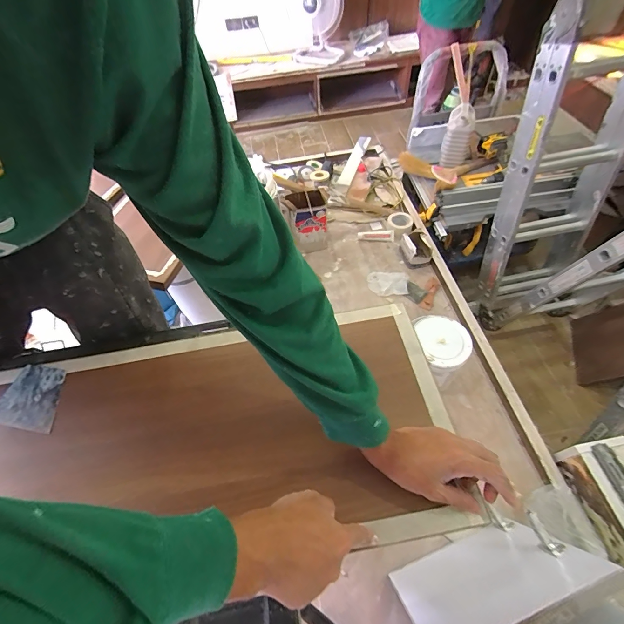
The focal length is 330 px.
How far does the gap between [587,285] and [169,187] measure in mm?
1482

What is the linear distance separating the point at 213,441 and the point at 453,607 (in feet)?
1.708

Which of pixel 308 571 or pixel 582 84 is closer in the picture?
pixel 308 571

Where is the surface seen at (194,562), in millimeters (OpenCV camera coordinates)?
(-78, 165, 221)

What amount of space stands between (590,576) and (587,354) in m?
1.079

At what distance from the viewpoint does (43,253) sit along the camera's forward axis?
0.444m

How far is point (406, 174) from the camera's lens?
1590 millimetres

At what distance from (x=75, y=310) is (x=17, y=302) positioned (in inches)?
3.32

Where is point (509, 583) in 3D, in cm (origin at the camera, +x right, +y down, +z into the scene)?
(35.6, 49.0, 60.3)

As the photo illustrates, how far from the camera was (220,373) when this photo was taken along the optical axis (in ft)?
1.753

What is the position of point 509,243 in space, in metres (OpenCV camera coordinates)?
(0.736, -0.254, 1.242)

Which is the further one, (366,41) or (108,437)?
(366,41)

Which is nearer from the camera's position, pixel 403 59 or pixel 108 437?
pixel 108 437

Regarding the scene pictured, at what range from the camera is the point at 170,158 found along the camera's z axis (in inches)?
8.18

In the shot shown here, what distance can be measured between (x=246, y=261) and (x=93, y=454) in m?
0.401

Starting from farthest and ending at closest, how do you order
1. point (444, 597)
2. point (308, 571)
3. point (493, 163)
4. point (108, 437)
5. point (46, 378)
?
point (493, 163), point (444, 597), point (46, 378), point (108, 437), point (308, 571)

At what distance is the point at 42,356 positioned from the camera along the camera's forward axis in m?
0.580

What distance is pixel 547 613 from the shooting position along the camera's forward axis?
505 mm

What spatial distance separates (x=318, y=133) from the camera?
2.419 metres

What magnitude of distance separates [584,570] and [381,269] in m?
1.063

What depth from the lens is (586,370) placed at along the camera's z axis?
130.7cm

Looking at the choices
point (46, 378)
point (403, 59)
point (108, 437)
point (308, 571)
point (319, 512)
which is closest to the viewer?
point (308, 571)

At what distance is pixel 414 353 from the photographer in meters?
0.524
